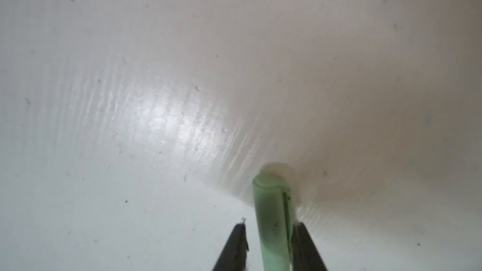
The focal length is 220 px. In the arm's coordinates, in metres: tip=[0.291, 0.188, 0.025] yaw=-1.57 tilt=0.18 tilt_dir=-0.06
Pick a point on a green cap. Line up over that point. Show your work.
Green cap: at (274, 247)
Going straight down, the gripper lands at: (266, 220)
Offset right in the picture ≈ 0.004 m
Offset up in the picture ≈ -0.014 m
Picture right, in the arm's axes = (cos(yaw), sin(yaw)) = (cos(-1.57), sin(-1.57)) = (0.001, -1.000)
Picture up, in the arm's axes = (-sin(yaw), cos(yaw)) = (1.000, 0.001)
Move = offset right · picture right + offset up · picture up = 0.004 · (0.001, -1.000) + (-0.014) · (1.000, 0.001) = (-0.014, -0.004) m
Target = tip + move = (0.291, 0.188) + (-0.014, -0.004) = (0.277, 0.184) m
Distance to move = √((-0.014)² + (-0.004)²) = 0.015 m
Lined up before moving (within 0.02 m)? 0.015 < 0.02, so yes
